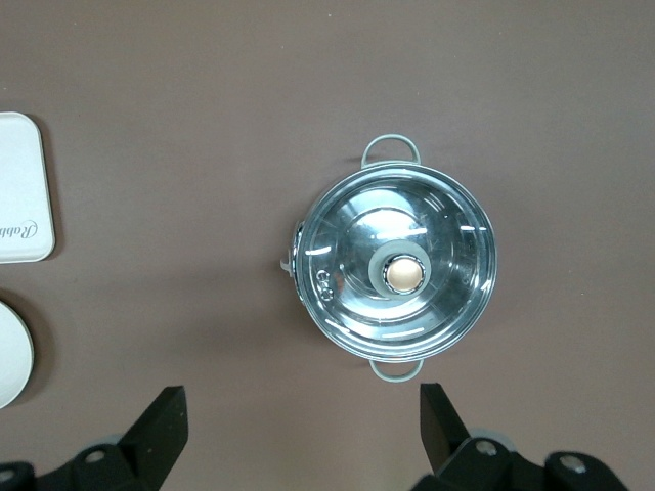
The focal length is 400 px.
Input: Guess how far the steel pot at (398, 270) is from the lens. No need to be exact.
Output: It's 42 cm away.
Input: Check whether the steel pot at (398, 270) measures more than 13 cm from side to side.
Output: Yes
